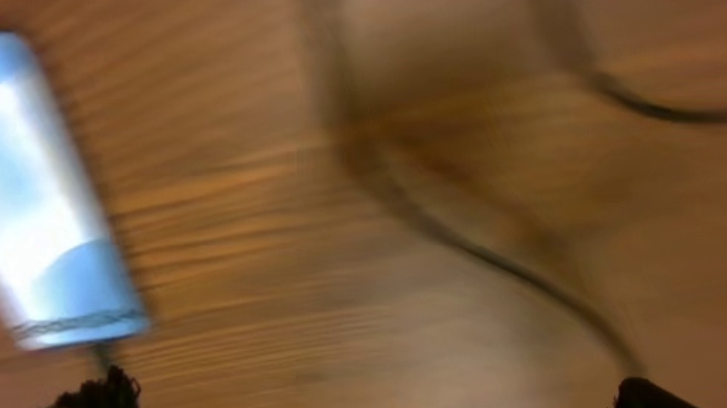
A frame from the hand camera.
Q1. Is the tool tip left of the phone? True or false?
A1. False.

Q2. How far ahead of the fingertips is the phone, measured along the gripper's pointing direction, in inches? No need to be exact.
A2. 6 inches along the approach axis.

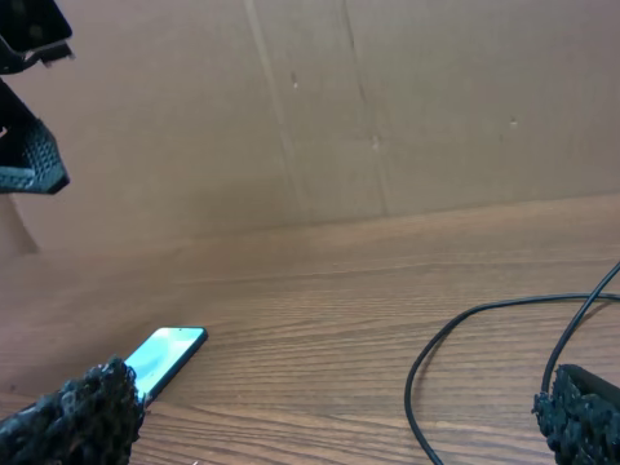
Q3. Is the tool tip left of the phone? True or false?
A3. False.

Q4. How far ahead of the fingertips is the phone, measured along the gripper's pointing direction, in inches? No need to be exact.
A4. 11 inches along the approach axis.

